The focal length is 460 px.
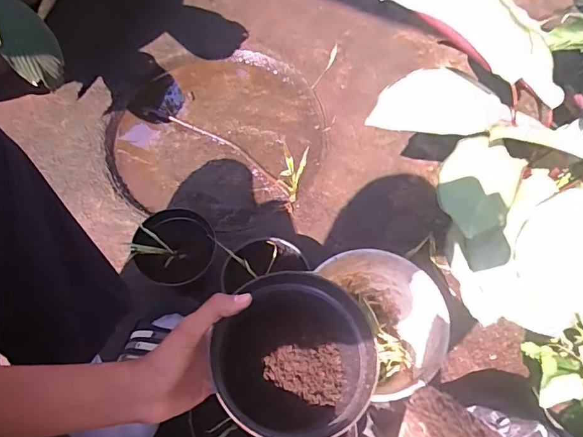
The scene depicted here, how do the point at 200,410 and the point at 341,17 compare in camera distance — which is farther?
the point at 341,17

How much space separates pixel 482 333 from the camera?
774 millimetres

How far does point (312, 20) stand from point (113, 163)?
0.581 meters

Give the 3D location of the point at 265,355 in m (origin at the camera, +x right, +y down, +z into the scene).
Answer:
(-0.026, 0.137, 0.459)

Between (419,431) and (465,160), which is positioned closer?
(419,431)

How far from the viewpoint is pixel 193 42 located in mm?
1167

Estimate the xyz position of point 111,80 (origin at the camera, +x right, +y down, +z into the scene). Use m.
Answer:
(-0.398, -0.305, 1.030)

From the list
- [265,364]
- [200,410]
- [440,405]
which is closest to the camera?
[440,405]

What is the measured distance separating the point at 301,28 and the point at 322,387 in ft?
2.972

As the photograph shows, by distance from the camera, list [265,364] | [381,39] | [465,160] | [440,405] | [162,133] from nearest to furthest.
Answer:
[440,405], [265,364], [465,160], [162,133], [381,39]

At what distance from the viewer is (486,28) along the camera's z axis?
0.530 m

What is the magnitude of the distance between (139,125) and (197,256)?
0.387m

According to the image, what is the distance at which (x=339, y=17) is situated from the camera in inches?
44.33

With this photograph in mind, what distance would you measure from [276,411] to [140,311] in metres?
0.346

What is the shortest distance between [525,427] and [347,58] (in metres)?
0.828

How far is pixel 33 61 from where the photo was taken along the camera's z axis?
84.3cm

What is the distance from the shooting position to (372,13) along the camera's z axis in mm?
1131

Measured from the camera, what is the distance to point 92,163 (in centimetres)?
88.9

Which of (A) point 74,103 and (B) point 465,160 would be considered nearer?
(B) point 465,160

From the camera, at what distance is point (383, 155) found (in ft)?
3.109

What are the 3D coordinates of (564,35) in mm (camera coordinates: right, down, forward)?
(458, -307, 798)

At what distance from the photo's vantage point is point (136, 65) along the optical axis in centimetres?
103.0

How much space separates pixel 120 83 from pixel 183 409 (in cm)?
81.7
